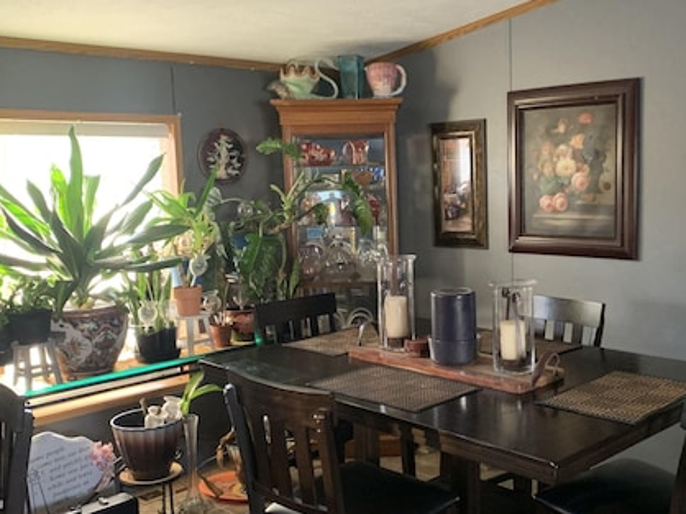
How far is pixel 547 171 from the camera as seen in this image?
3509 mm

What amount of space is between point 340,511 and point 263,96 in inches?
115

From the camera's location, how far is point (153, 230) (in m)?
3.32

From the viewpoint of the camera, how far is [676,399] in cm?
196

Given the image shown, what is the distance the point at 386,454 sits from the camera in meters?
3.88

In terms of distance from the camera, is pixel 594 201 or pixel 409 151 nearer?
pixel 594 201

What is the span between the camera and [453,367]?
2.34 meters

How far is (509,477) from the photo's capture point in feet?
9.01

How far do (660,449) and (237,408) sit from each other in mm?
2116

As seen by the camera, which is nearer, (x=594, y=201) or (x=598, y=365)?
(x=598, y=365)

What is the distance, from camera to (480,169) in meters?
3.85

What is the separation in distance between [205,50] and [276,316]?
1587 millimetres

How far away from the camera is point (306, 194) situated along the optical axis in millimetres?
4089

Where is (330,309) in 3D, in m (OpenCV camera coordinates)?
(-0.05, 0.23, 3.21)

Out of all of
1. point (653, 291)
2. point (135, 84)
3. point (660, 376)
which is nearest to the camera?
point (660, 376)

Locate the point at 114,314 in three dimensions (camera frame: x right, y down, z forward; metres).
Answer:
(-0.95, 0.24, 3.19)

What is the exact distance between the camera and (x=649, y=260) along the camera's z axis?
3.15 metres

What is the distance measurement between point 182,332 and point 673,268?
2.31 m

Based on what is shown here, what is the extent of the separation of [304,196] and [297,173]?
15cm

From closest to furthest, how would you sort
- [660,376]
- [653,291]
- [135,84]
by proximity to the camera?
1. [660,376]
2. [653,291]
3. [135,84]

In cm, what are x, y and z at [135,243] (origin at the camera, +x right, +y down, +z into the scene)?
(-88, -5, 326)

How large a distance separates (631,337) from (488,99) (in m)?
1.41
